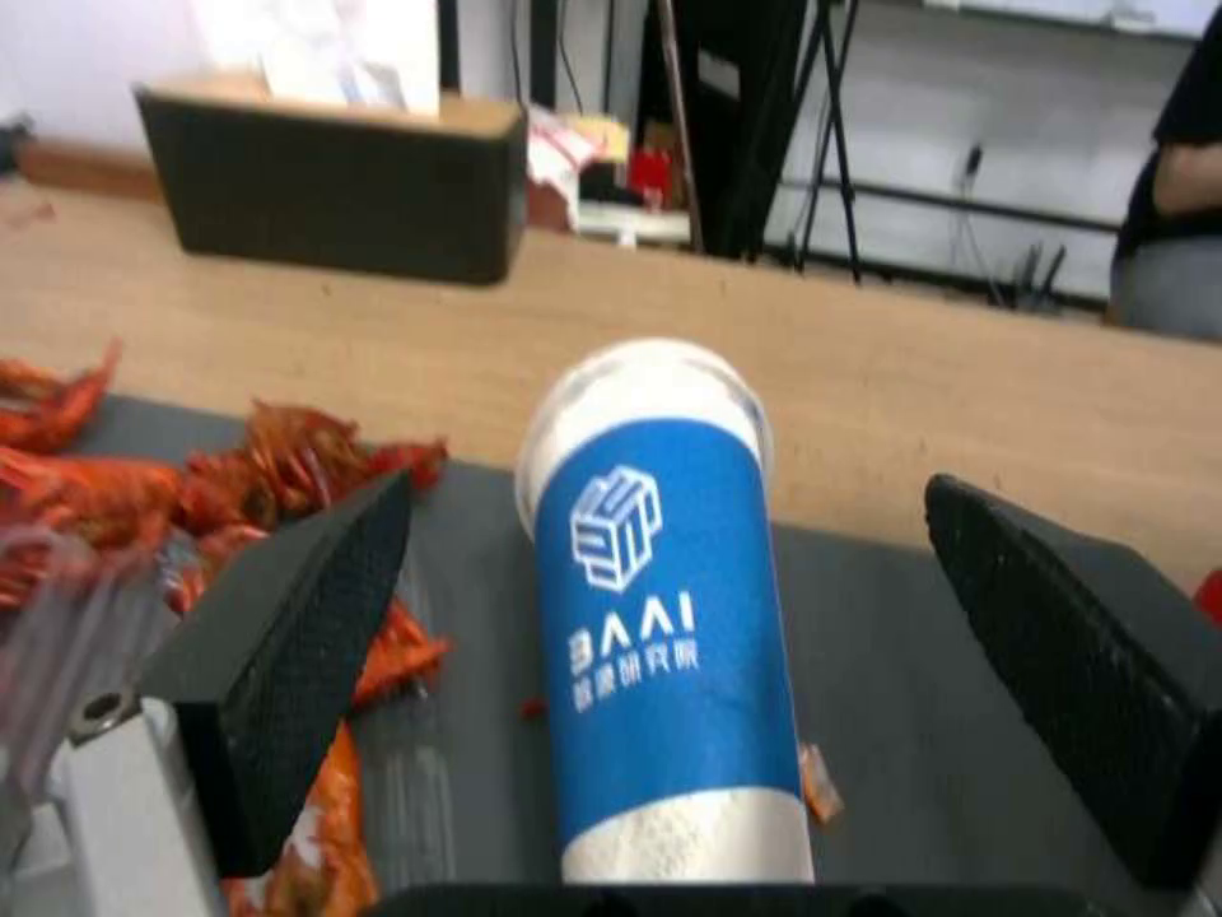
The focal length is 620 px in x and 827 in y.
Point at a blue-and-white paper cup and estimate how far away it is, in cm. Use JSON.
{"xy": [647, 454], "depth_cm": 18.2}
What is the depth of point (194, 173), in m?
0.389
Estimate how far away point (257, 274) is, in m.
0.413
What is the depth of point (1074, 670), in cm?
8.3
